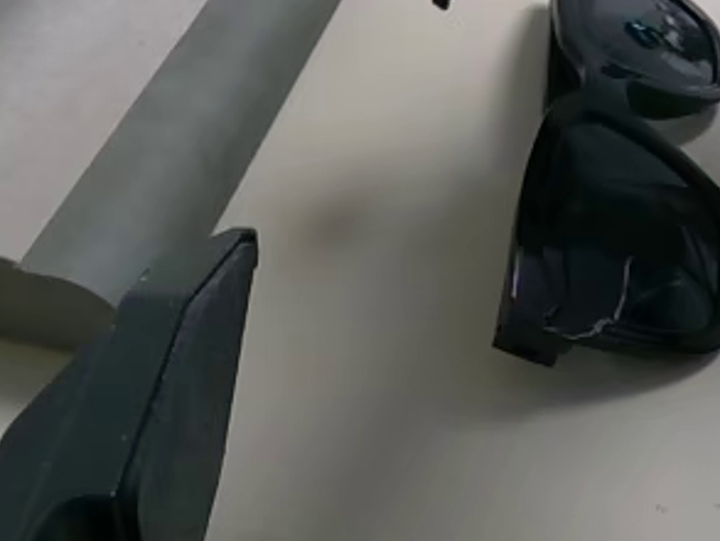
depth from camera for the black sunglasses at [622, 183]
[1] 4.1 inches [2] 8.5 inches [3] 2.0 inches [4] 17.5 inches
[2] 8.5 inches
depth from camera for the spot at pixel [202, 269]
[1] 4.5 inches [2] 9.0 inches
[1] 4.5 inches
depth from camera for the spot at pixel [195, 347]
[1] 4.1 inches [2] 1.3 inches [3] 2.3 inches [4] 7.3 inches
[1] 4.1 inches
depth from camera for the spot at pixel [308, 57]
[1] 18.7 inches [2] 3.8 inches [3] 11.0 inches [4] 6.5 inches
[3] 11.0 inches
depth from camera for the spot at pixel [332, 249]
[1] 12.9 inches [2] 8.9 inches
[2] 8.9 inches
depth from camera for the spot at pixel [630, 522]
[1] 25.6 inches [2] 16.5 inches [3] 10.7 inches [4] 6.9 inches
[4] 6.9 inches
